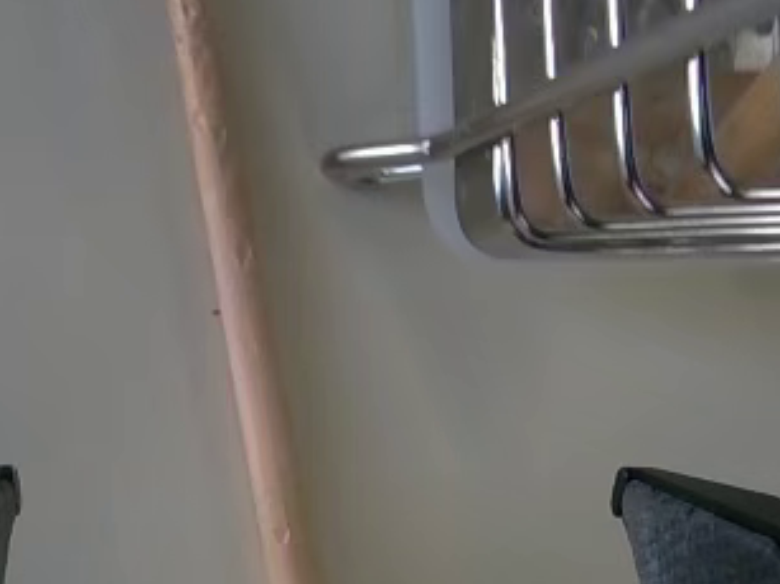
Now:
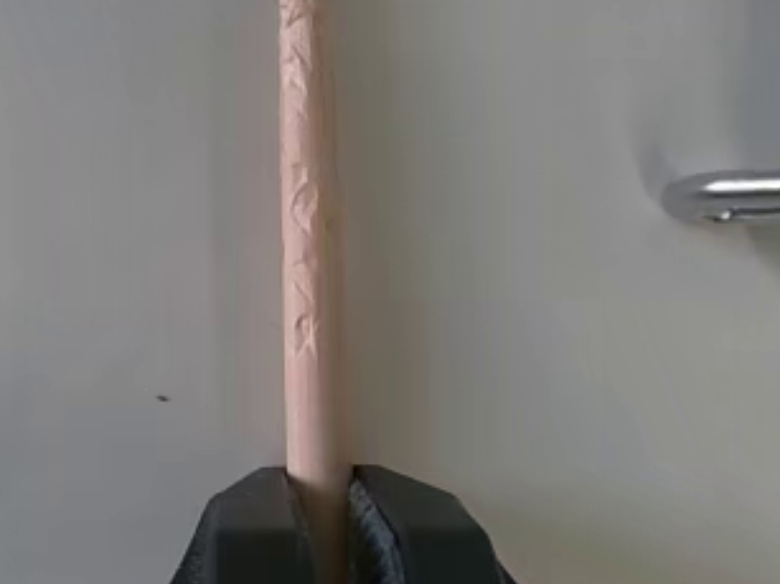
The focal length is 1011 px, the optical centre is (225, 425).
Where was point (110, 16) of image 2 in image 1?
out of view
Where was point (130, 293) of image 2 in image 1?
out of view
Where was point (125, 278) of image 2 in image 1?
out of view
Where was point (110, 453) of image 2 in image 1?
out of view
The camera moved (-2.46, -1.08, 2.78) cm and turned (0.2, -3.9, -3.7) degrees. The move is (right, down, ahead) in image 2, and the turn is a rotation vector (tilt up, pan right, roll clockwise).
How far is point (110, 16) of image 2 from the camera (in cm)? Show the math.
Same point in image 1: out of view, so can't triangulate
Depth by eye: about 10.1 cm
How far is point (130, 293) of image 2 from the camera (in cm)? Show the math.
Same point in image 1: out of view, so can't triangulate
Depth by eye: about 10.1 cm
